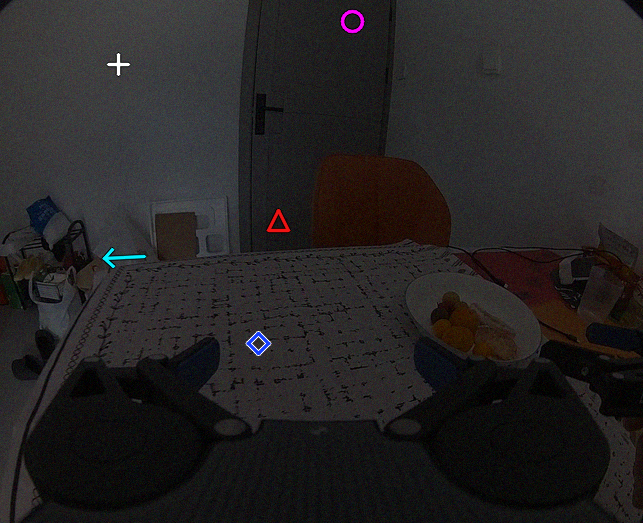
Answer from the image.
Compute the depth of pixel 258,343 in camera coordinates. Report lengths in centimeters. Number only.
33
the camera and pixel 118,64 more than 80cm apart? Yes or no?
yes
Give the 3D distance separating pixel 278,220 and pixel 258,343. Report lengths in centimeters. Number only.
150
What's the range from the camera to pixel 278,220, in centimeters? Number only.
177
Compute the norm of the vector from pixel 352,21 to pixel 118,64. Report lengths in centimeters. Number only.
136
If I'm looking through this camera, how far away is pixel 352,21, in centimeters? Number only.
132
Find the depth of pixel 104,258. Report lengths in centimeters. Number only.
132
